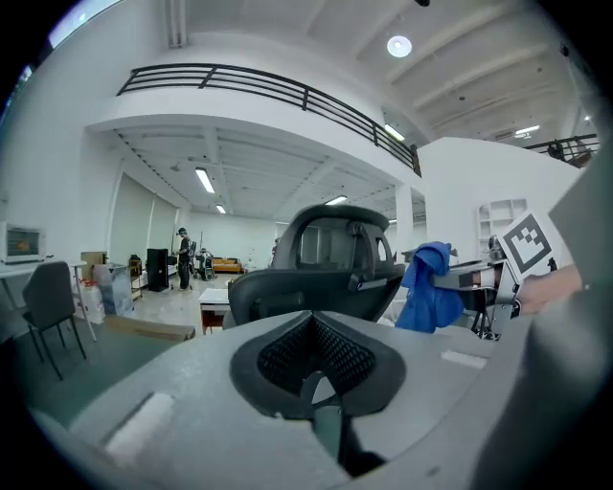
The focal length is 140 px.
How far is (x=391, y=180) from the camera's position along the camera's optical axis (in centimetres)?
241.8

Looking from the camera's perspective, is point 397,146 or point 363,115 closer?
point 363,115

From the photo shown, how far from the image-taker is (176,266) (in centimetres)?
416.9

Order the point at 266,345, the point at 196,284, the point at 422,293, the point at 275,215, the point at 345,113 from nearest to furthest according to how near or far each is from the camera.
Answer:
the point at 266,345
the point at 422,293
the point at 345,113
the point at 196,284
the point at 275,215

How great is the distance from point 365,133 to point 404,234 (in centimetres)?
209.1

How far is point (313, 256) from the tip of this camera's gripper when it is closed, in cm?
20.9

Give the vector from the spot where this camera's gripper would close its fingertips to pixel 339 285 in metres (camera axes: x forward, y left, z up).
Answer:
(0.152, -0.050, -0.027)

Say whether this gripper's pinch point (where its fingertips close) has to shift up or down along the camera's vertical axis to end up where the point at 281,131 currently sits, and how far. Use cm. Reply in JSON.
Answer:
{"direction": "up", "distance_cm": 138.7}

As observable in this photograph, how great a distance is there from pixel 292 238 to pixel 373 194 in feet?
13.411

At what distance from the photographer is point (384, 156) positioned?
2205 mm

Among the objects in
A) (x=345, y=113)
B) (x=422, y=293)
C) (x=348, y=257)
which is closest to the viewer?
(x=422, y=293)

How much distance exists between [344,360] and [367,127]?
3485 millimetres

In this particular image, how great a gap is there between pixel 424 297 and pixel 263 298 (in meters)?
0.283

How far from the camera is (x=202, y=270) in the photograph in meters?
4.153

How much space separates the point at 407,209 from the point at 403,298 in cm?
194.3

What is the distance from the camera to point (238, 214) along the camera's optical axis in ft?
16.677

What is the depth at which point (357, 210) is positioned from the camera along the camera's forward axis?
29.1cm

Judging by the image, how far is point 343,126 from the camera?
2032mm

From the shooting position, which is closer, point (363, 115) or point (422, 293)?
point (422, 293)

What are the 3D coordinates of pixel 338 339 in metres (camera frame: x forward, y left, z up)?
(0.076, -0.018, -0.058)

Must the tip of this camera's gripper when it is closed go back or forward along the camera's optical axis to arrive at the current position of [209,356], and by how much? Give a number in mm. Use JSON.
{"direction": "back", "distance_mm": 61}

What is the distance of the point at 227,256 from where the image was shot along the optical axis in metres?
4.954

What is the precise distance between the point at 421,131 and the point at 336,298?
201.01 inches

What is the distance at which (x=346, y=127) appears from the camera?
6.754ft

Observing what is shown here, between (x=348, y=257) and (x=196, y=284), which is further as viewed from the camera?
(x=196, y=284)

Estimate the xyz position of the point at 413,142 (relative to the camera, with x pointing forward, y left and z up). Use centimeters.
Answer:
(319.2, -308.9, 298.5)

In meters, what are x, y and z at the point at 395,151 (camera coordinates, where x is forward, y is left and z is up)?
(2.730, -2.004, 2.121)
